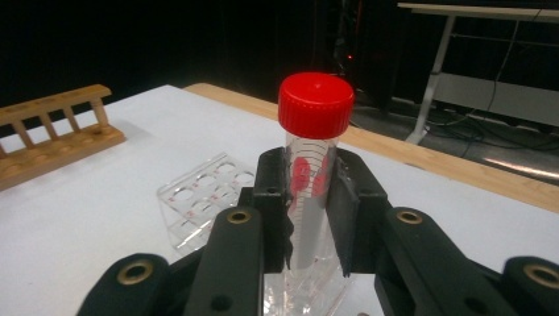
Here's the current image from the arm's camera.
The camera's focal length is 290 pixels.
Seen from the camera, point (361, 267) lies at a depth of 3.2 in.
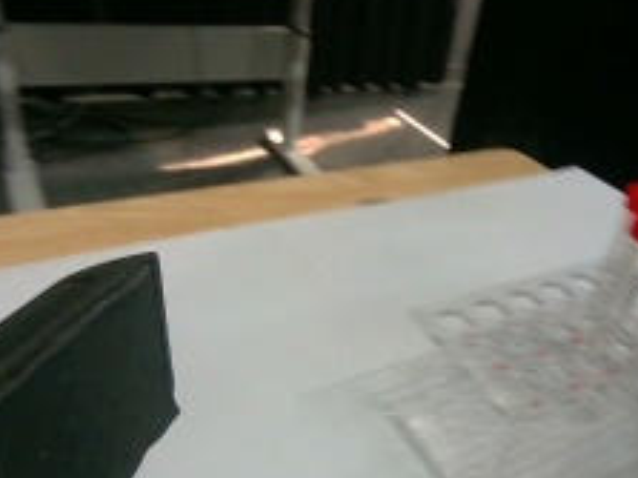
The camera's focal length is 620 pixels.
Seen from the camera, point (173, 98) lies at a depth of 90.9 in.
